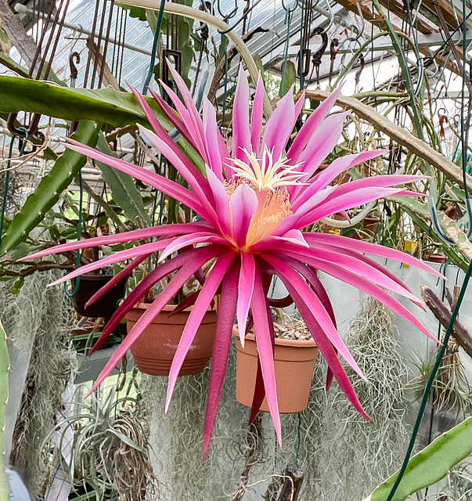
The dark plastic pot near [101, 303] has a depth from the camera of 1.53 m.
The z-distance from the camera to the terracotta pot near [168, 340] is 1.19 m.
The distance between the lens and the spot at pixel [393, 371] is 1.47 m.
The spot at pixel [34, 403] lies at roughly 1.84 m from the camera.
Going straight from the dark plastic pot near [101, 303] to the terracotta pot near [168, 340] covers 0.39 m.
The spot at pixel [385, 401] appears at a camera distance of 1.44 m.
